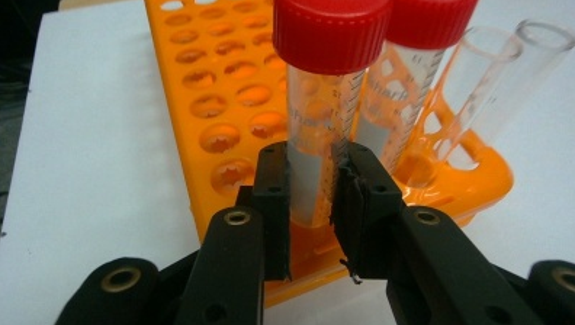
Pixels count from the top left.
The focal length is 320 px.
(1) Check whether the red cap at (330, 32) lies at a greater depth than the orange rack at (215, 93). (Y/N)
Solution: N
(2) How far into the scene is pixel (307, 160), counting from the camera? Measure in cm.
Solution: 7.7 centimetres
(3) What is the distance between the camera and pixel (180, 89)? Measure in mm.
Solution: 161 millimetres
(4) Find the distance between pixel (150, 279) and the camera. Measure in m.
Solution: 0.059 metres
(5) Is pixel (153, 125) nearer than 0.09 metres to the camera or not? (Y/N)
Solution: N
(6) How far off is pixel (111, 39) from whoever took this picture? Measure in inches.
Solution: 11.0 inches
